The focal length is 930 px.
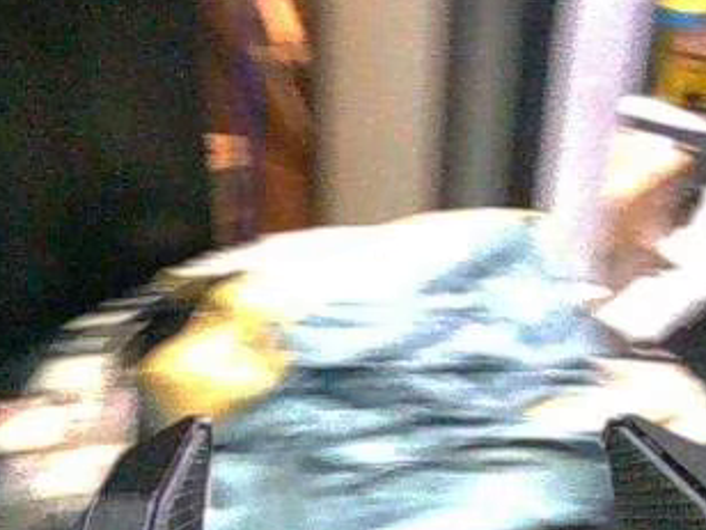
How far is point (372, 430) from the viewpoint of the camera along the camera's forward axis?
352mm

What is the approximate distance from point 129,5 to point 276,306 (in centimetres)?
18.4

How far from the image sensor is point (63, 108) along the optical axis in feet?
1.471

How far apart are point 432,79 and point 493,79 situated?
0.102 m

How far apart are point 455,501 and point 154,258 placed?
0.260 meters

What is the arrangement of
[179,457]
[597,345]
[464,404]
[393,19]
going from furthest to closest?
[393,19], [597,345], [464,404], [179,457]

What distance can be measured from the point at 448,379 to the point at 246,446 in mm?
85

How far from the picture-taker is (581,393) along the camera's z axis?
387 mm

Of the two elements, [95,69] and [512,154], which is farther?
[512,154]

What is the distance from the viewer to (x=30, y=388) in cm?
38.6

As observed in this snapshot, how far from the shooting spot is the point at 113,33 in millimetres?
462

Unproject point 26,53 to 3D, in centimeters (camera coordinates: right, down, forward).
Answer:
(-14.9, -9.5, 42.4)

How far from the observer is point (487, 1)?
1.085 meters

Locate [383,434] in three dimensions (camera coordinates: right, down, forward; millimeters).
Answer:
(11, 64, 350)

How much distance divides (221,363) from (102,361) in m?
0.052

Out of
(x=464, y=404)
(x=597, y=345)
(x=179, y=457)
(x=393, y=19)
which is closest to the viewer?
(x=179, y=457)

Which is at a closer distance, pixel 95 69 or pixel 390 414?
pixel 390 414

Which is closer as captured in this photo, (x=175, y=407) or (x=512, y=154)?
(x=175, y=407)

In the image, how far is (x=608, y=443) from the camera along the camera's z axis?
114 mm

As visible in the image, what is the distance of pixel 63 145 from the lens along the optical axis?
453 millimetres

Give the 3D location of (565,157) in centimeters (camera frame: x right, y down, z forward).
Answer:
(28.1, -14.2, 126.5)

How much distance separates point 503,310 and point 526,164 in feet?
2.786

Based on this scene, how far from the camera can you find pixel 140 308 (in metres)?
0.407
